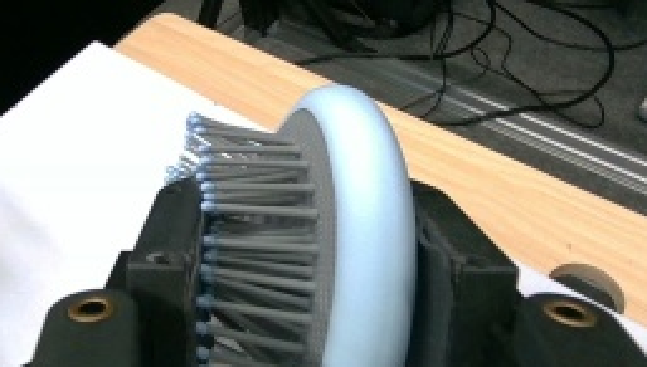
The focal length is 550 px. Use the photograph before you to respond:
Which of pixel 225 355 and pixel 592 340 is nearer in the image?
pixel 592 340

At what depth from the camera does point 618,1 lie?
1387 mm

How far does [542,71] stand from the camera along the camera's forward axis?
1.479 meters

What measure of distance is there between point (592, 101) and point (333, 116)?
1.464 meters

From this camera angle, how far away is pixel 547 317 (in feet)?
0.233

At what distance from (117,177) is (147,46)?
0.699ft

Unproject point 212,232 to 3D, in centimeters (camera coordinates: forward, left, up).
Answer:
(9.2, 1.9, -0.8)

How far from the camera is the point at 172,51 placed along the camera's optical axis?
2.039 ft

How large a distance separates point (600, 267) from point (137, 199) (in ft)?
1.206

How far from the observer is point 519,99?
1.430 m

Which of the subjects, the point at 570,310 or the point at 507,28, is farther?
the point at 507,28

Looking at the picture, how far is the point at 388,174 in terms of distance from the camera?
8.7 centimetres

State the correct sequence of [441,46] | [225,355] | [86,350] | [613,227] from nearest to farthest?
[86,350]
[225,355]
[613,227]
[441,46]

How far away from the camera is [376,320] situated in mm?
80

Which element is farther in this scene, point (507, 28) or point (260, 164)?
point (507, 28)

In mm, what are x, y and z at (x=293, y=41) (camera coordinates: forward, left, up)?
(1642, 94, 427)

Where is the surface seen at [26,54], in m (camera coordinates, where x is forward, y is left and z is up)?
(1.172, 0.683, 0.300)

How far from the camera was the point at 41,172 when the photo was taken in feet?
1.645

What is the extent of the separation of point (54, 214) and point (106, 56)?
0.215 metres

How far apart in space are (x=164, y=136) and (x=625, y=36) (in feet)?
4.589

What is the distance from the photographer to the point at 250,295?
0.296ft

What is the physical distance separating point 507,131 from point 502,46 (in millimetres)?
301

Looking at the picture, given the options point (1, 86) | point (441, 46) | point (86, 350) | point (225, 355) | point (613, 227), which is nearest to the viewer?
point (86, 350)
